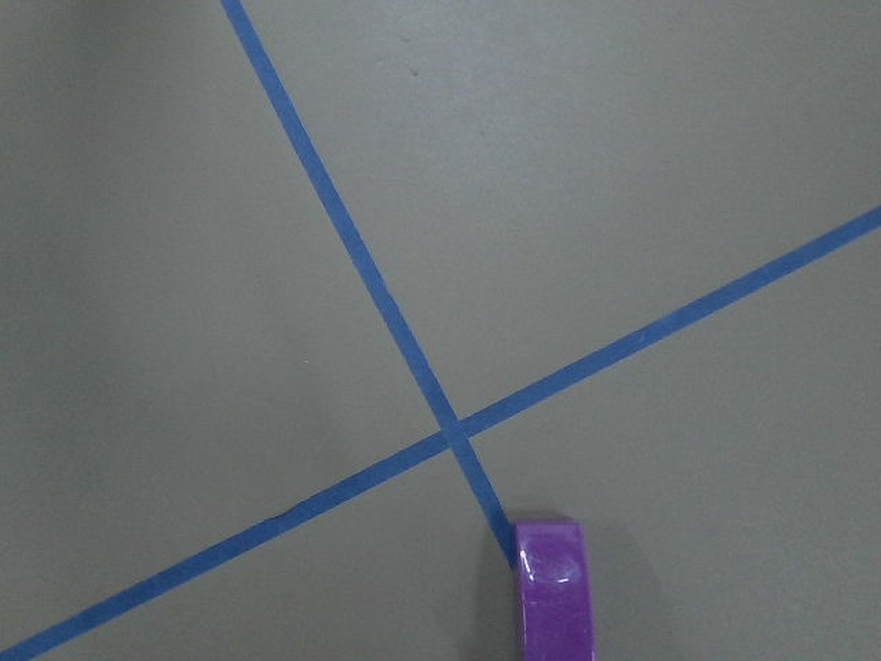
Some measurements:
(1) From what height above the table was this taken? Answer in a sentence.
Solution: The lens's height over the table is 12.9 inches.
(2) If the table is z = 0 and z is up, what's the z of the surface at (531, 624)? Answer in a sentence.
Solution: The surface at (531, 624) is 1.2 inches above the table.
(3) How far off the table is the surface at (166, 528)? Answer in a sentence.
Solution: Relative to the table, the height of the surface at (166, 528) is 0.0 inches.
